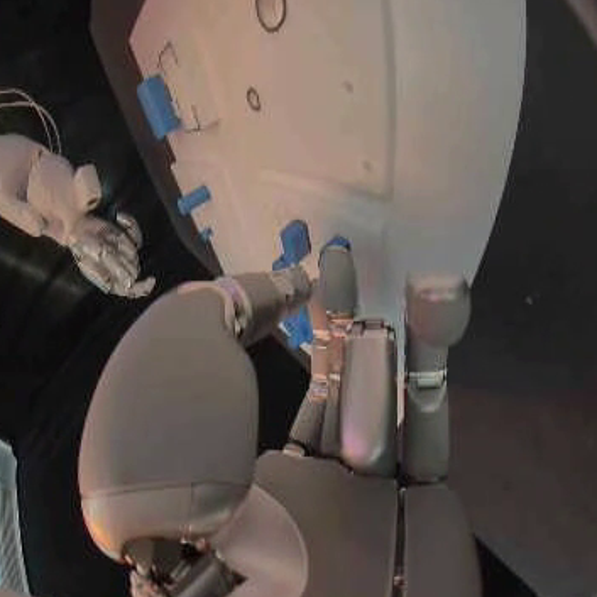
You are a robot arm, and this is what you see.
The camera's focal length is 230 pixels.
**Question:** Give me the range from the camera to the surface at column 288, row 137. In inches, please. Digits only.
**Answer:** 5.1

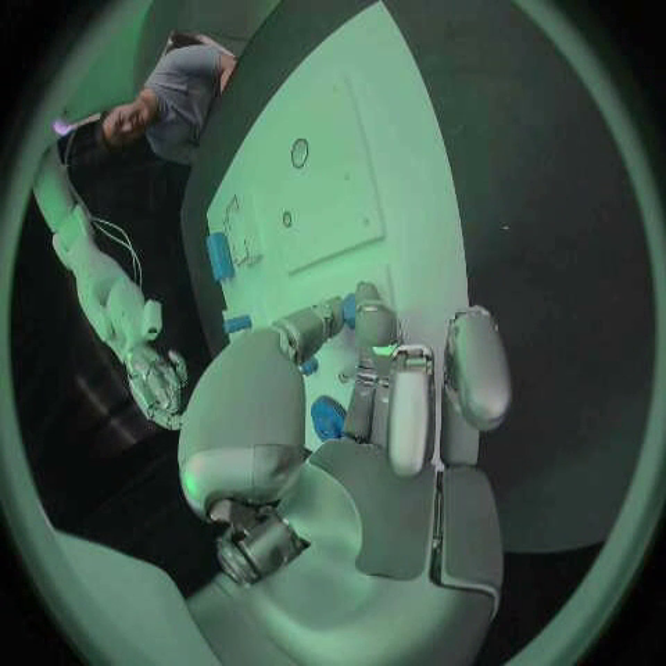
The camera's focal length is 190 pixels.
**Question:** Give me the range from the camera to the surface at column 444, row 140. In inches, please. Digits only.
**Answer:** 3.2

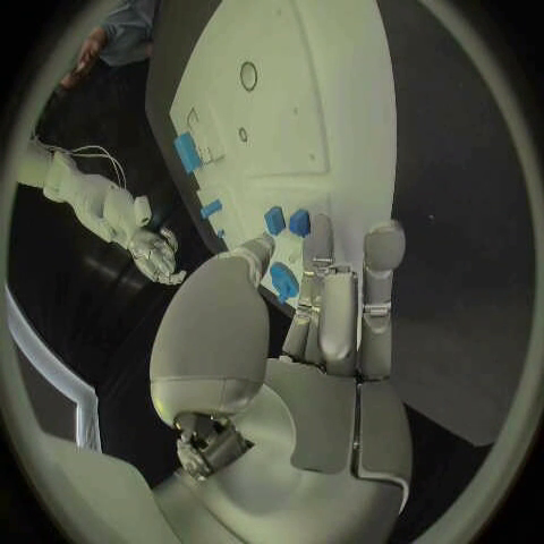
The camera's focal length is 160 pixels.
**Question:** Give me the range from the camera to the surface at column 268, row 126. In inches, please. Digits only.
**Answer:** 4.4

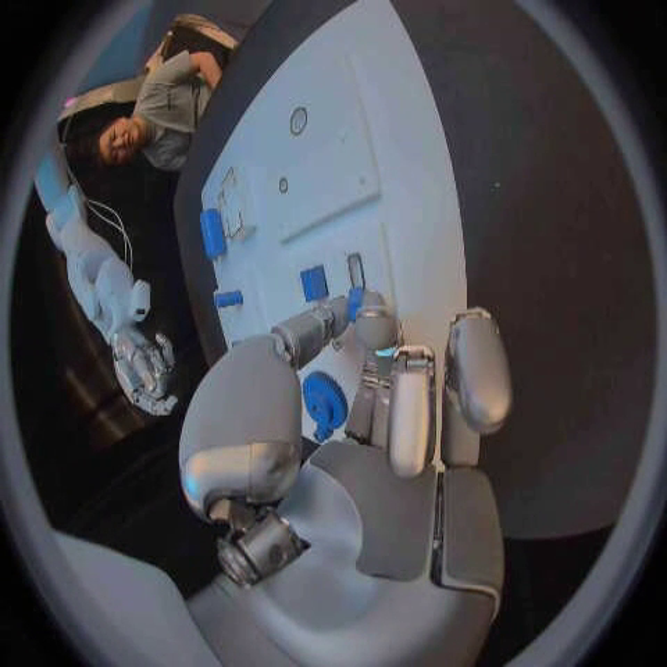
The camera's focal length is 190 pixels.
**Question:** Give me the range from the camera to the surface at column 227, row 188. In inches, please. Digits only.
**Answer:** 7.3

